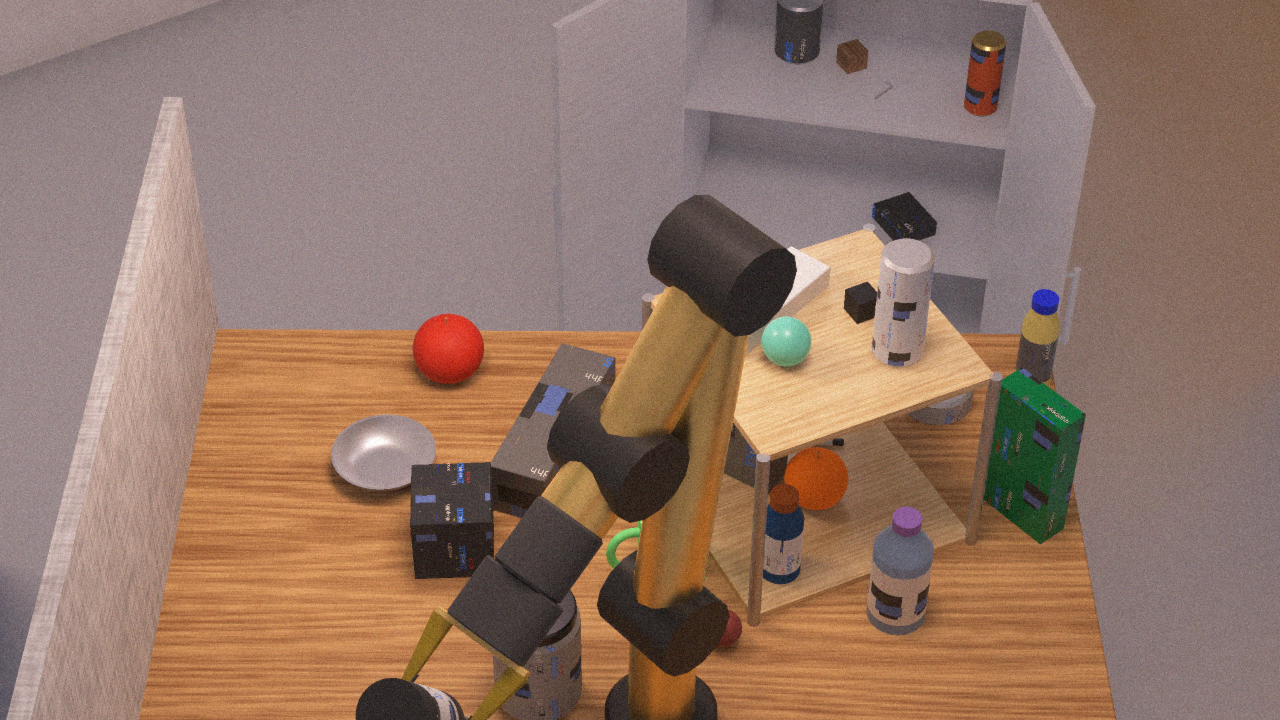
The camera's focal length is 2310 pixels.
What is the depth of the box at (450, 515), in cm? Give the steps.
Actual size ≈ 12.1 cm
Endpoints: (449, 464), (453, 577)
Size in pixels = sqrt((453 - 449)^2 + (577 - 464)^2) = 113 px
Distance = focal length * actual size / size in pixels = 2310 * 12.1 / 113 = 247.4 cm
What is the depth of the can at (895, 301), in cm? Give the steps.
Actual size ≈ 5.1 cm
Endpoints: (876, 299), (928, 306)
Size in pixels = sqrt((928 - 876)^2 + (306 - 299)^2) = 52 px
Distance = focal length * actual size / size in pixels = 2310 * 5.1 / 52 = 226.6 cm
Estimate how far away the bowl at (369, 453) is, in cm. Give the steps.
Actual size ≈ 11.6 cm
Endpoints: (331, 453), (435, 453)
Size in pixels = 435 - 331 = 104 px
Distance = focal length * actual size / size in pixels = 2310 * 11.6 / 104 = 257.7 cm
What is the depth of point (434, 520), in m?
2.417
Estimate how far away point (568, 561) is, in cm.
200.4
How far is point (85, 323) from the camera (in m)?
4.104
